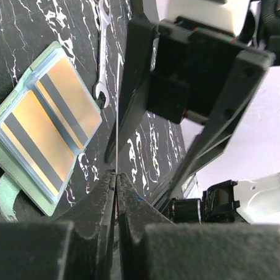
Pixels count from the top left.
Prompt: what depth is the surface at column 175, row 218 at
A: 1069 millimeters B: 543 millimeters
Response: B

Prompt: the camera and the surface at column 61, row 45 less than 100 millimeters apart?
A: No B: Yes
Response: A

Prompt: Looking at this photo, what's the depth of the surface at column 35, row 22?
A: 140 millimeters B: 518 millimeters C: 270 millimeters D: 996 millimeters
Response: C

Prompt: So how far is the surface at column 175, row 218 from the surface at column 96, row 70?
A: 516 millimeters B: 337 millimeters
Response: B

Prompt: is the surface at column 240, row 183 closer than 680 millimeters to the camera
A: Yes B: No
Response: A

